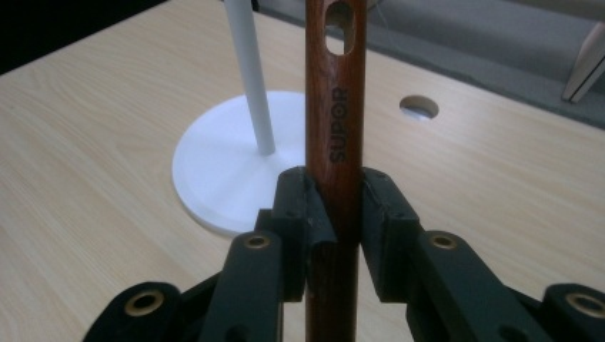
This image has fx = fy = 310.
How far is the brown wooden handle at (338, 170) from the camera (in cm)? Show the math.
Physical span: about 1.7 cm
Opposite edges: (307, 170), (361, 171)
Span in pixels = sqrt((361 - 307)^2 + (171 - 170)^2) = 54 px
Distance from the camera = focal length * physical span / span in pixels = 310 * 1.7 / 54 = 9.8 cm
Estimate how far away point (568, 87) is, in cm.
150.7
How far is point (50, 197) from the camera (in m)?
0.329
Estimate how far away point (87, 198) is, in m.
0.326
